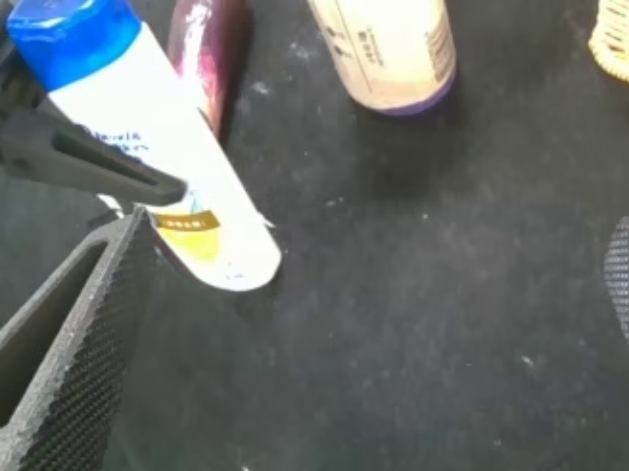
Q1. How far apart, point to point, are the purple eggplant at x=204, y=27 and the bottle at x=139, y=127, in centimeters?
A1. Roughly 17.1 centimetres.

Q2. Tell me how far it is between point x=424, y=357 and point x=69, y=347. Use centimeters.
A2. Roughly 21.5 centimetres.

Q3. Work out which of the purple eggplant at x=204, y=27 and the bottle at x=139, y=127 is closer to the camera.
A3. The bottle.

